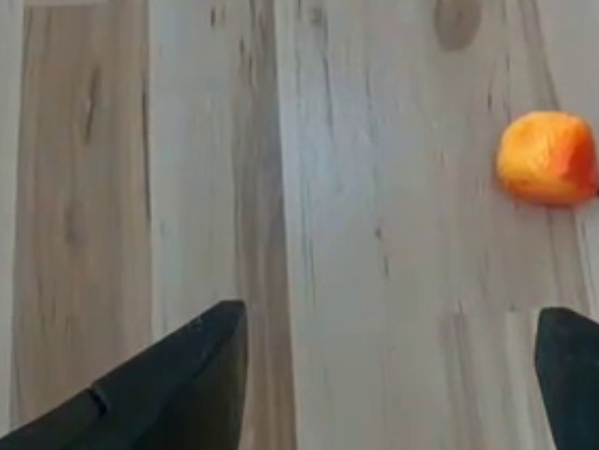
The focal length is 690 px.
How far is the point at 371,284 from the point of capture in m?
0.226

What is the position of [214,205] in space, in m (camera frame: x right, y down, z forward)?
(-0.028, -0.006, 0.232)

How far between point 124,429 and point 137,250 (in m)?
0.165

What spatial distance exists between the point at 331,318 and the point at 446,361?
39mm

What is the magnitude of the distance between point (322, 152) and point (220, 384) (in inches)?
6.14

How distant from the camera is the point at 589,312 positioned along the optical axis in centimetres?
22.3

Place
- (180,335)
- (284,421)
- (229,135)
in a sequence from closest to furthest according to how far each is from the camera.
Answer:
(180,335) → (284,421) → (229,135)

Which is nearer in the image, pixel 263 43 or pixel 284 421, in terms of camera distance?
pixel 284 421

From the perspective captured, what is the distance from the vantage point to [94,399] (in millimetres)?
75

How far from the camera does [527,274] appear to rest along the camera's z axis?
0.226 m

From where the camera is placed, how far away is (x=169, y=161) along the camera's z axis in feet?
0.773

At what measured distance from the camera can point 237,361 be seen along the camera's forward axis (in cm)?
9.9

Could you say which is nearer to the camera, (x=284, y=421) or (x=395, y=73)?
(x=284, y=421)

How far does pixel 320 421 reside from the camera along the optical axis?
8.50 inches

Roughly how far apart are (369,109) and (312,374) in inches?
3.62

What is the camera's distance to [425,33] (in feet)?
0.809

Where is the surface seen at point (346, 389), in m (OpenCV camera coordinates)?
(0.015, 0.052, 0.218)

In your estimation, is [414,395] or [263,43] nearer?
[414,395]

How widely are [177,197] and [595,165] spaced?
0.446ft

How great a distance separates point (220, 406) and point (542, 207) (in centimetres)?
17.3

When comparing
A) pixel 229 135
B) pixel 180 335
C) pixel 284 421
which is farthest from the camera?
pixel 229 135

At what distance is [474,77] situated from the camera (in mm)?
243

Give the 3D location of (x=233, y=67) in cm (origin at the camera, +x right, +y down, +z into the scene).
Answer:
(-2.3, -5.5, 24.4)
